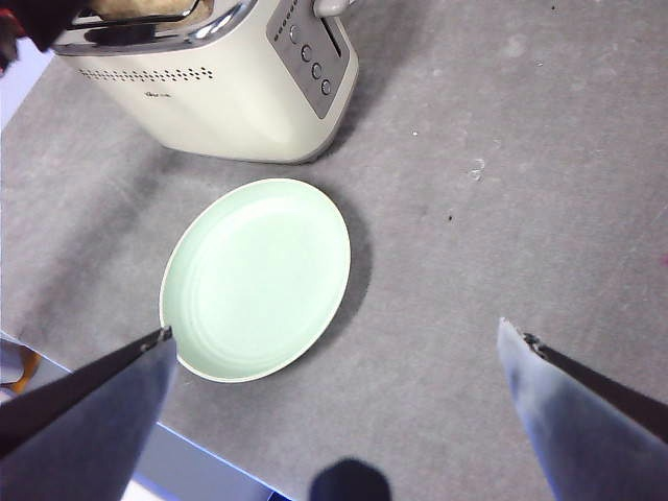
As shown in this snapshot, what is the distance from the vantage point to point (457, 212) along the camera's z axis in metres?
0.401

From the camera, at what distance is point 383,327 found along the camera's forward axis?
15.09 inches

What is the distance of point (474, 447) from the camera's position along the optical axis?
325 mm

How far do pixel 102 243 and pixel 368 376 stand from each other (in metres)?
0.373

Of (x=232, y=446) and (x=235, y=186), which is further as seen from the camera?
(x=235, y=186)

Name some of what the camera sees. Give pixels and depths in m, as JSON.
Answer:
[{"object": "plate", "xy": [262, 276], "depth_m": 0.449}]

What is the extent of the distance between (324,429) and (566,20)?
1.403 feet

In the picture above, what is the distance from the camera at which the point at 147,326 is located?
19.06 inches

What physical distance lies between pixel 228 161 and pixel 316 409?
0.301 meters

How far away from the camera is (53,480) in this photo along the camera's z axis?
81 millimetres

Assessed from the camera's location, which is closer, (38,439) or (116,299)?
(38,439)

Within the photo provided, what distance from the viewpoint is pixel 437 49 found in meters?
0.489

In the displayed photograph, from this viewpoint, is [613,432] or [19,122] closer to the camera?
[613,432]

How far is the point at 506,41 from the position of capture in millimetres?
460

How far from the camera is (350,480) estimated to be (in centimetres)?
34.5

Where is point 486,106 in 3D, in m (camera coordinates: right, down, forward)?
(0.133, -0.131, 0.436)

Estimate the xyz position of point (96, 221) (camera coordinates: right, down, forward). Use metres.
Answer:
(-0.301, -0.033, 0.580)

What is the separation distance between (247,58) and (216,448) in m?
0.318
